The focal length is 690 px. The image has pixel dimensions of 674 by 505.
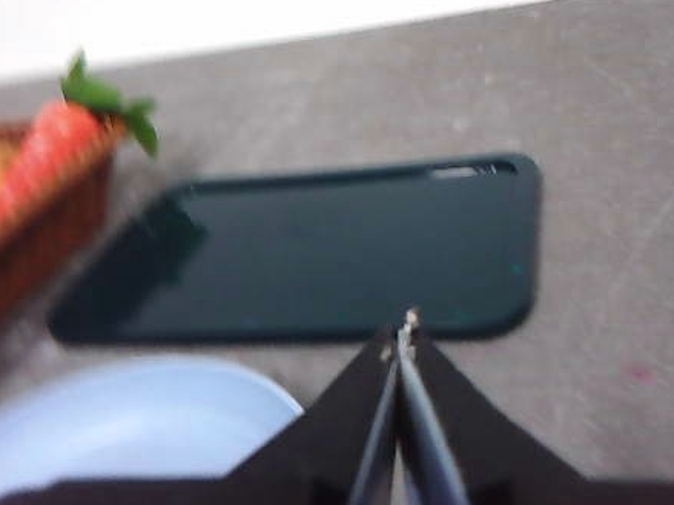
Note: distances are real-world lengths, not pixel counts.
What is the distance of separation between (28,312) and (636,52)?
47.0cm

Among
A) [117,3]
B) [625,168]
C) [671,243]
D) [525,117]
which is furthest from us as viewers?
[117,3]

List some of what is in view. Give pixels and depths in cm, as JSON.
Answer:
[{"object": "black tray", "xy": [327, 250], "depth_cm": 39.8}]

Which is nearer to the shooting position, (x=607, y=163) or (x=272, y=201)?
(x=607, y=163)

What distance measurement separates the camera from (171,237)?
0.458 metres

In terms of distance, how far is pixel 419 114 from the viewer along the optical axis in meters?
0.531

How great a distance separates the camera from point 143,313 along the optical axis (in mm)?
393

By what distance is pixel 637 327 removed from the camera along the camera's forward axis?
295 millimetres

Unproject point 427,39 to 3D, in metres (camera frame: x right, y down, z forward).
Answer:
(0.089, -0.210, 0.666)

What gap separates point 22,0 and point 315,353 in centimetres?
66.3

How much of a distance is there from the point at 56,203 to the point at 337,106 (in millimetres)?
244

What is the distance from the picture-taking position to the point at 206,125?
2.019 feet

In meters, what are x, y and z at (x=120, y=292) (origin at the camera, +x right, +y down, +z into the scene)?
(-0.124, 0.023, 0.417)

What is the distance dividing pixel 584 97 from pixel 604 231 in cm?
17.0

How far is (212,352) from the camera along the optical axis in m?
0.359

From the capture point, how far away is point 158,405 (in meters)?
0.325

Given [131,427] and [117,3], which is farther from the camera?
[117,3]

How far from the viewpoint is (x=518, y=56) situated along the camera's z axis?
576mm
